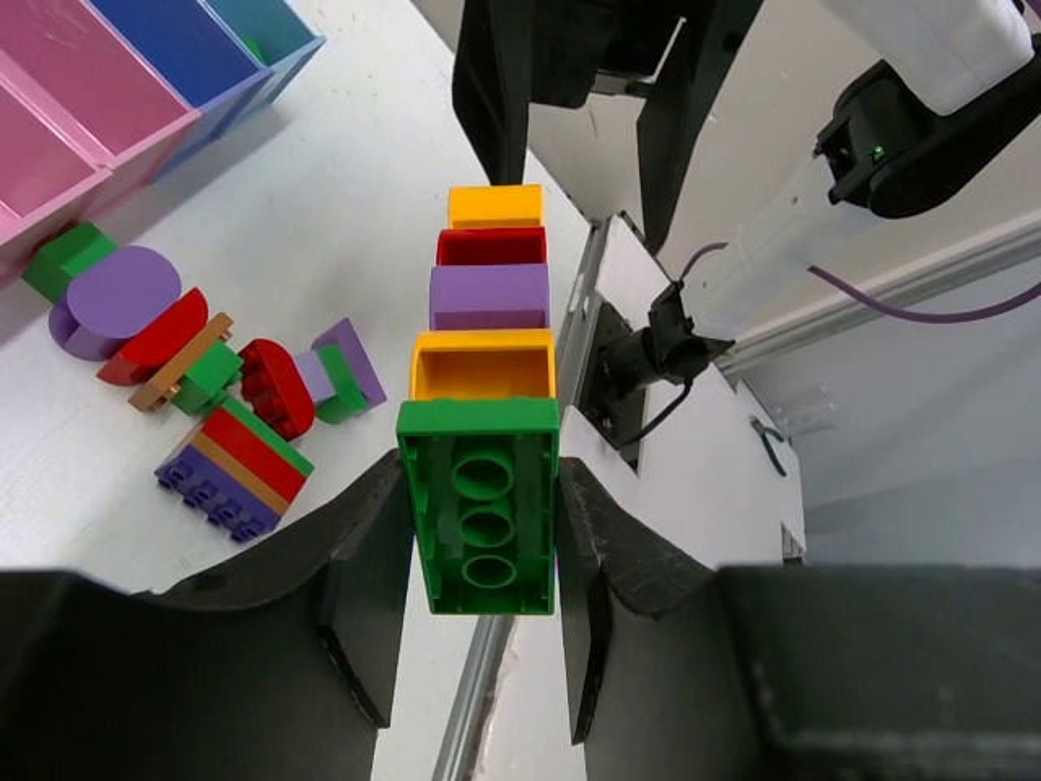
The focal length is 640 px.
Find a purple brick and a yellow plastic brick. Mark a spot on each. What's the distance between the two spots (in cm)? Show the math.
Purple brick: at (472, 296), depth: about 16.7 cm
Yellow plastic brick: at (457, 365), depth: about 15.0 cm
Gap in the image plane: about 1.9 cm
Depth gap = 16.7 - 15.0 = 1.7 cm
Total distance = sqrt(gap in the image plane^2 + depth gap^2) = sqrt(1.9^2 + 1.7^2) = 2.5 cm
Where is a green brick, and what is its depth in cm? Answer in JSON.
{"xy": [479, 459], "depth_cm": 13.0}
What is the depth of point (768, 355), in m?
1.015
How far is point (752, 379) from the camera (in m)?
1.165
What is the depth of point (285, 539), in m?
0.093
